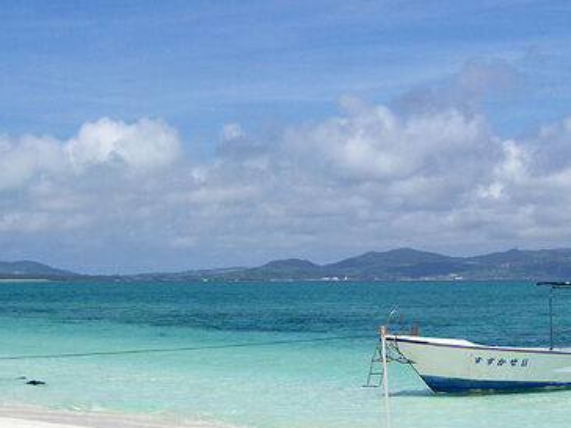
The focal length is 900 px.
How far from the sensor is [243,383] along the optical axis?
25.3m

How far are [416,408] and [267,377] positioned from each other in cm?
740

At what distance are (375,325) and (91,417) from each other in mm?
35569

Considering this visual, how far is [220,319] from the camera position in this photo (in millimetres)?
60743

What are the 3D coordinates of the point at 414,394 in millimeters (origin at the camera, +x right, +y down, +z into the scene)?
(3331, 4644, 22819)

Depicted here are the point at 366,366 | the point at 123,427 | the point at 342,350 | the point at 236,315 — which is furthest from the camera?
the point at 236,315

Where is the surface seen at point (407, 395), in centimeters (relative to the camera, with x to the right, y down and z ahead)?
(309, 462, 2252)

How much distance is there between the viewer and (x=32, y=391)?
23828 millimetres

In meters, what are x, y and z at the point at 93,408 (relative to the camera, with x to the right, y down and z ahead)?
(-4.45, 4.52, 20.90)

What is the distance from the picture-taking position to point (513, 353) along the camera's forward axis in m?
22.3

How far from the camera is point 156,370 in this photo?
1130 inches

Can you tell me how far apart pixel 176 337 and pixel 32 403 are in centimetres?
2227

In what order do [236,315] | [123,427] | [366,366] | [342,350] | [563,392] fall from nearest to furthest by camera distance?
[123,427]
[563,392]
[366,366]
[342,350]
[236,315]

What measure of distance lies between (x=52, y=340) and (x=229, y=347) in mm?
10136

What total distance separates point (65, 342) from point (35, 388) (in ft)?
57.0

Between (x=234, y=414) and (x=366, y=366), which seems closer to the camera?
(x=234, y=414)

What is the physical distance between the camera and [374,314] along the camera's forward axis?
68.5 m

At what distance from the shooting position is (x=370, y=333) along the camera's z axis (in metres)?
46.4

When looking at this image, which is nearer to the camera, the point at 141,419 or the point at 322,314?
the point at 141,419

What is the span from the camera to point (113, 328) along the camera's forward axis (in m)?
51.7

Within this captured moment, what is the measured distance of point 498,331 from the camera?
45.9 meters

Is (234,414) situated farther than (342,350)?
No

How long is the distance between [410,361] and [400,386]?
321cm
